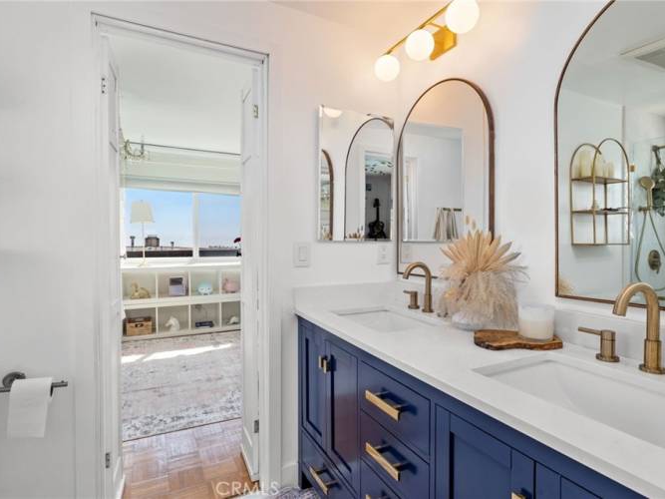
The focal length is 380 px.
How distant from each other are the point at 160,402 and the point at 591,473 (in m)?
3.03

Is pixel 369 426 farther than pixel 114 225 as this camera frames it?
No

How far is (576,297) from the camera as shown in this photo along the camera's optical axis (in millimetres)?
1231

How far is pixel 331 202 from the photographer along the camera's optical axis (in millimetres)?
2012

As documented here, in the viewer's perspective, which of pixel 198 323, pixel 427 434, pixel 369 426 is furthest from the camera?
pixel 198 323

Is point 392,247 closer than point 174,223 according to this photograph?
Yes

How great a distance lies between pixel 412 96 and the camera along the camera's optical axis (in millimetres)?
2063

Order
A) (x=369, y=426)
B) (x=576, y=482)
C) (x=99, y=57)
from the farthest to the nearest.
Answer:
(x=99, y=57) > (x=369, y=426) > (x=576, y=482)

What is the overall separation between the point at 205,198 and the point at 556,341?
5.11 metres

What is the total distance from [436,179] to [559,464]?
1436mm

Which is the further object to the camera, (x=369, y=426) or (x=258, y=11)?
(x=258, y=11)

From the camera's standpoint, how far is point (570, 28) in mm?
1243

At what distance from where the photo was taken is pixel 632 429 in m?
0.90

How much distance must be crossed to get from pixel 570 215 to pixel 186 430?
2.54m

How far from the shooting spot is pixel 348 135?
2037mm

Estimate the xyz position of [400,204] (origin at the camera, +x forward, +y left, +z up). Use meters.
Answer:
(2.12, -0.38, 0.25)

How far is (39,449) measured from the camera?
1.53 meters

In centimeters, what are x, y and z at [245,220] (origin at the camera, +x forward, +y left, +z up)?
(216, 48, 16)

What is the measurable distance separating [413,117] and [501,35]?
600 mm

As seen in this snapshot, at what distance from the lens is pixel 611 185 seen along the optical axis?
1.13m

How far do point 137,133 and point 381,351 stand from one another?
14.1 feet

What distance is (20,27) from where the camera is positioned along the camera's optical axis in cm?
148

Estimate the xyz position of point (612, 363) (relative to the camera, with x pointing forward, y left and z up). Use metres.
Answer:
(1.03, -0.79, -0.32)
